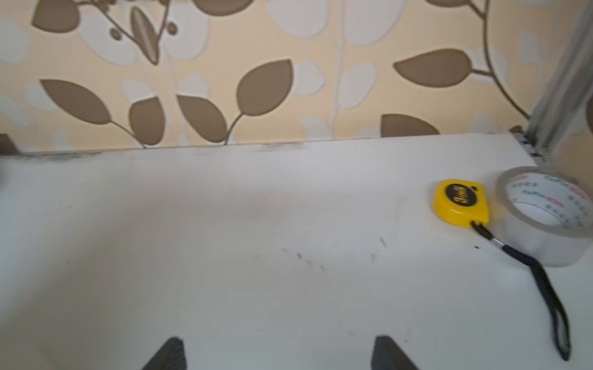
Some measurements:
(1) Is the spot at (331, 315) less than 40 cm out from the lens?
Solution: yes
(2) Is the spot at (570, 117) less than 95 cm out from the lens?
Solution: yes
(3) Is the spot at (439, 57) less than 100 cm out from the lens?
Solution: yes
